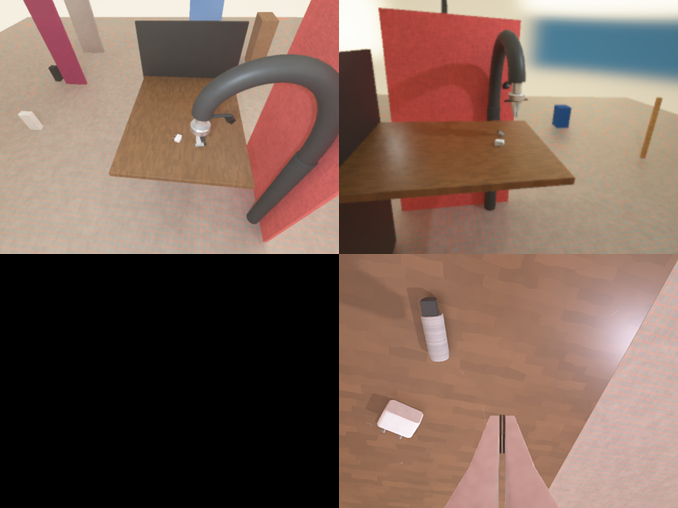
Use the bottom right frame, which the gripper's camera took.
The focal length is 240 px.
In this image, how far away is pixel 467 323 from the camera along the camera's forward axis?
0.709ft

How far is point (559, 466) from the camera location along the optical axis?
0.335m

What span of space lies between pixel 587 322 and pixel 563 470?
1588mm

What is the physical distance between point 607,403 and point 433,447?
3.976ft

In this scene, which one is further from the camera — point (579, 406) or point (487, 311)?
point (579, 406)

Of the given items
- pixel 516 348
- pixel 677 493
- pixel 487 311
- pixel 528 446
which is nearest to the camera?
pixel 487 311

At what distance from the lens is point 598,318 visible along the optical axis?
8.64 inches

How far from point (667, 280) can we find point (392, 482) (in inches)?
46.66

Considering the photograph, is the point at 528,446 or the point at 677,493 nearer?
the point at 528,446

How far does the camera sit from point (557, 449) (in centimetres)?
31.5

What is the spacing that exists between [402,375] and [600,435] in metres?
1.438

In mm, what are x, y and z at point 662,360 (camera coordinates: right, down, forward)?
(777, -100, 1189)

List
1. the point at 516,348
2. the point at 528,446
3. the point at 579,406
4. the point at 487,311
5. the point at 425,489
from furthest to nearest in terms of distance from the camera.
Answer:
the point at 425,489
the point at 528,446
the point at 579,406
the point at 516,348
the point at 487,311

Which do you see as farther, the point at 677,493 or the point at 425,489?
the point at 677,493

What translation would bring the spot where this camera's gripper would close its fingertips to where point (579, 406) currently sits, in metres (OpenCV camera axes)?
(0.087, 0.002, 0.123)

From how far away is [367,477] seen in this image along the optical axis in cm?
32.8

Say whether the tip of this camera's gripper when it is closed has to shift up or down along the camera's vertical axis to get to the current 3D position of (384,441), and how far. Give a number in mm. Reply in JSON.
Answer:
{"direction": "down", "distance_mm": 47}

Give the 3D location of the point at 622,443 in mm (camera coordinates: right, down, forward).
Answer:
(725, 397, 1507)

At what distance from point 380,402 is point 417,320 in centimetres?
10.8

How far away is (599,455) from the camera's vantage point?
5.123 ft

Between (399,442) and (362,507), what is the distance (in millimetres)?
167

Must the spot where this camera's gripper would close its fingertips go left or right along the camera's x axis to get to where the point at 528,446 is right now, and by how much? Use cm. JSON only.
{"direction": "right", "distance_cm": 3.0}

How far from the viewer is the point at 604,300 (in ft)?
0.692

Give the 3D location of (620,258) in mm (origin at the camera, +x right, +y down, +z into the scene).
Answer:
(92, -100, 193)

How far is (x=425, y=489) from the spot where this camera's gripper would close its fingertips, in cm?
26.3

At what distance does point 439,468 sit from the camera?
32.5 centimetres

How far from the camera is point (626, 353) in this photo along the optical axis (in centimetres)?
115.4
